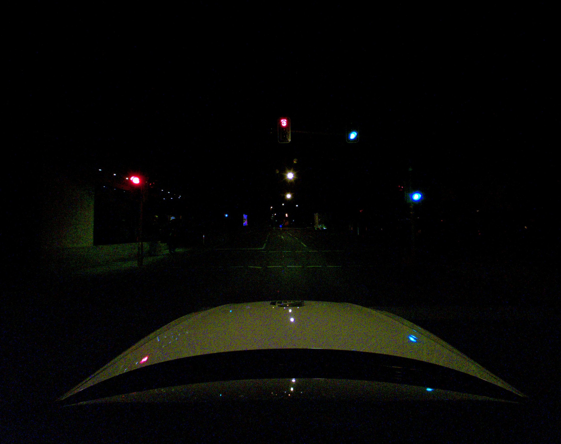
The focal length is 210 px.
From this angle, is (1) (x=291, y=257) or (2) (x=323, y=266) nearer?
(2) (x=323, y=266)

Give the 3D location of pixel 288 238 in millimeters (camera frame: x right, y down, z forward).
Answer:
(424, 1714, 20795)

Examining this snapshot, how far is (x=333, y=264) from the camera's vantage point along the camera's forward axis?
759 cm

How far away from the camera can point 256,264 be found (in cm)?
781

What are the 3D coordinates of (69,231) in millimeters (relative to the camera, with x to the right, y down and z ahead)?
(-6685, 339, 6533)

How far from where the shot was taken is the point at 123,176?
745cm

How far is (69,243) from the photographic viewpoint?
6.52 m

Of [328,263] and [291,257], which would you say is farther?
[291,257]

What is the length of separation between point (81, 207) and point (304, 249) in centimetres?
951

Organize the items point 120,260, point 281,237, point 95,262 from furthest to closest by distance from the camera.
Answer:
point 281,237, point 120,260, point 95,262

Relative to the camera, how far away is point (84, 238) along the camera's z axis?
7.01m

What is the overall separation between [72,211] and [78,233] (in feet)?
2.38

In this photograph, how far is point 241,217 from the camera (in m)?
64.6

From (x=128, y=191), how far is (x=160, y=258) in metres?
3.10

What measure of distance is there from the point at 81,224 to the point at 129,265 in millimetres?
1954

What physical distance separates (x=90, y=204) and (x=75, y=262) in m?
1.95

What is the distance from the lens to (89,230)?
7210 millimetres

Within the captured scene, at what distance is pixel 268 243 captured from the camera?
15.8m

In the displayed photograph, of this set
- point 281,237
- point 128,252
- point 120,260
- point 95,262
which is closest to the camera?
point 95,262

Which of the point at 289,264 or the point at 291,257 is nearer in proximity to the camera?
the point at 289,264

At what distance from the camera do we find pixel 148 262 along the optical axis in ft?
26.3

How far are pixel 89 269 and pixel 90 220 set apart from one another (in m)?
1.69

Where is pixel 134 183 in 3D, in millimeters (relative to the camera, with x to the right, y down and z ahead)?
(-6043, -1478, 8458)
